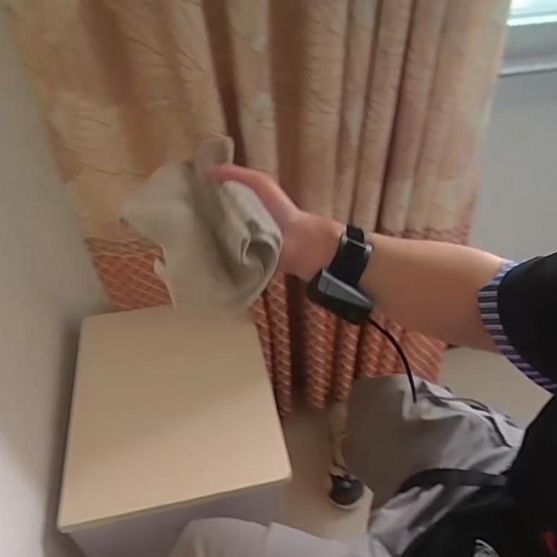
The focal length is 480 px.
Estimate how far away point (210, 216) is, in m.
0.464
